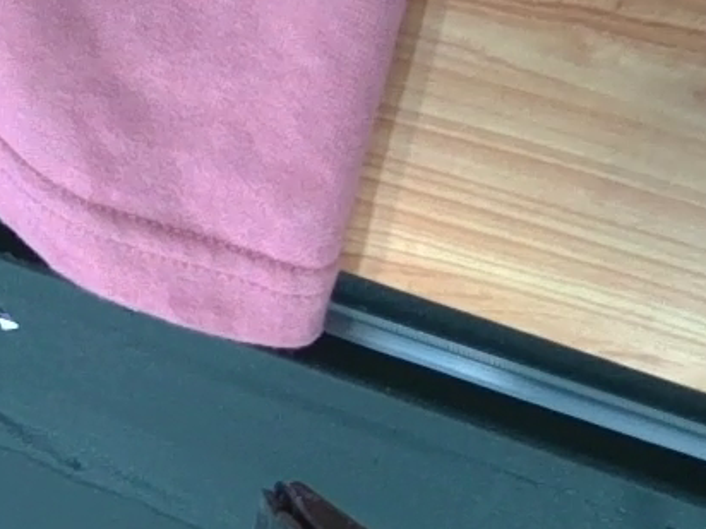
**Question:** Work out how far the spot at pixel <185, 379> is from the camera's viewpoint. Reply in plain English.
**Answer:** Relative to the camera, the spot at pixel <185, 379> sits at a depth of 9.8 inches.

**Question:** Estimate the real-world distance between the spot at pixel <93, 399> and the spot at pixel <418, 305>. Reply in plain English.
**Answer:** Measured point to point, the spot at pixel <93, 399> and the spot at pixel <418, 305> are 3.5 inches apart.

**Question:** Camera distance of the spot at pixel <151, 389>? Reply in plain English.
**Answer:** Seen from the camera, the spot at pixel <151, 389> lies at a depth of 10.0 inches.

